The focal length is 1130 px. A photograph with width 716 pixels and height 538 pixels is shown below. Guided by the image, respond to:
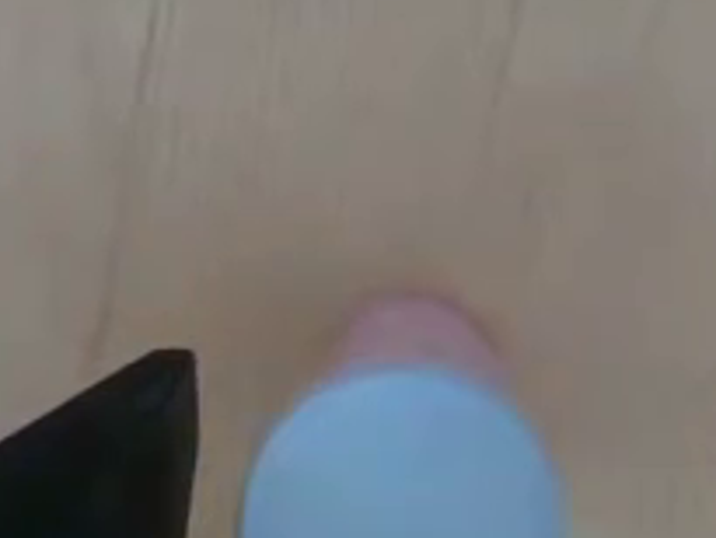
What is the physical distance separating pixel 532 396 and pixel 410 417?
0.066 m

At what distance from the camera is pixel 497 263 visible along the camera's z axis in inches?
6.00

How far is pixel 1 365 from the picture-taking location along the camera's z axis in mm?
158

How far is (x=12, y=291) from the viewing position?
0.157m

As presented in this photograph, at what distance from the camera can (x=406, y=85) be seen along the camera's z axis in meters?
0.150

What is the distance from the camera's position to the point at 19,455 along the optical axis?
0.082 m

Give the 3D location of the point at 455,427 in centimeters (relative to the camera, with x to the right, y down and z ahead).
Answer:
(0.8, 1.3, 9.1)

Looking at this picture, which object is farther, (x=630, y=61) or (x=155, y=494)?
(x=630, y=61)

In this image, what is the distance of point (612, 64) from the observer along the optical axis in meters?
0.149

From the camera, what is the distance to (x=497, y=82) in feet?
0.491

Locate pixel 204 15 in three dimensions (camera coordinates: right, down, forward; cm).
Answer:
(-2.1, -3.4, 15.1)

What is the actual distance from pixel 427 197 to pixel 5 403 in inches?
2.57

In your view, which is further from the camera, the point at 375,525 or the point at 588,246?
the point at 588,246

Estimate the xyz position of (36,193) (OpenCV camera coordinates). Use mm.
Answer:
(-44, -10, 155)

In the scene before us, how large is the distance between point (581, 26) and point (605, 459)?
5.8 centimetres

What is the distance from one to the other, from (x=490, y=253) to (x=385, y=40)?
0.032 m

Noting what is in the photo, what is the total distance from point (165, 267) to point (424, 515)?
0.073 m

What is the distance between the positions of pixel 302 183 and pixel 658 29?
0.169 feet

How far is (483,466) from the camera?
9.1 cm

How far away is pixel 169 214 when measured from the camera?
15.4 cm
